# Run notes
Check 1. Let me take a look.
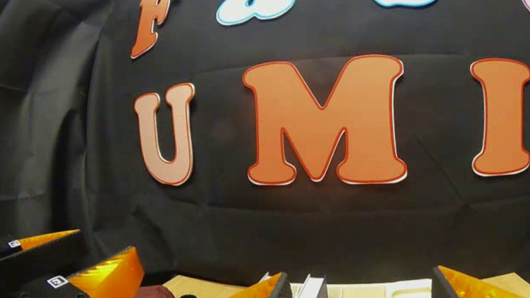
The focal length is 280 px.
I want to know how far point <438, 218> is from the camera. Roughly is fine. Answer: 48 cm
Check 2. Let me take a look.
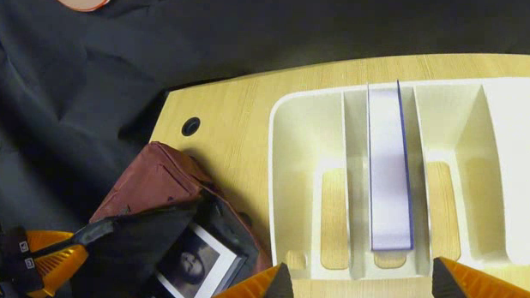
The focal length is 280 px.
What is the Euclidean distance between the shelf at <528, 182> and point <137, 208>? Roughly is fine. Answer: 57 cm
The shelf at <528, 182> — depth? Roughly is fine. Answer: 17 cm
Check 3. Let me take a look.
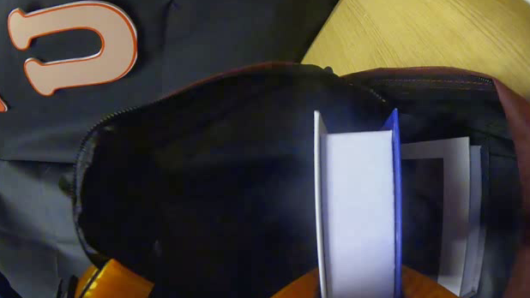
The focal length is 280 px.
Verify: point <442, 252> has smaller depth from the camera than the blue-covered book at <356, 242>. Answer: no
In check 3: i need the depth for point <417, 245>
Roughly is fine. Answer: 23 cm
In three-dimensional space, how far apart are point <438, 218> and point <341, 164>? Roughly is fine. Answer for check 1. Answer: 25 cm
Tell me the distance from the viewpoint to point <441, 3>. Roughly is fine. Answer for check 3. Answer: 24 cm
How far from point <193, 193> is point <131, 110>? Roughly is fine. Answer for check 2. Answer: 37 cm
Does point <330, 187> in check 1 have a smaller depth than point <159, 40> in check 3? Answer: no
